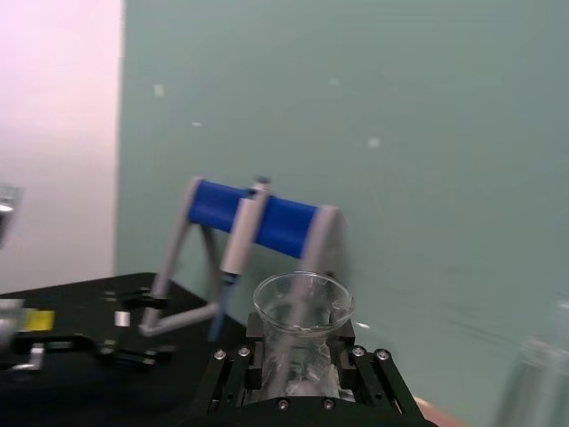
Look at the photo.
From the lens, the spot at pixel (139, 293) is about 43 centimeters away.
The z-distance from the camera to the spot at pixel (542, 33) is 34 centimeters.
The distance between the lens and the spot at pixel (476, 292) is 39 centimeters.
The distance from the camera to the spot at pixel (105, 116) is 99 centimeters.
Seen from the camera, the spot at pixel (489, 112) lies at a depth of 38 centimeters.
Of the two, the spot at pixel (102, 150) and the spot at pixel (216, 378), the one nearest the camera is the spot at pixel (216, 378).
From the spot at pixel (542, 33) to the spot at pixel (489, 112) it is 8 centimeters.
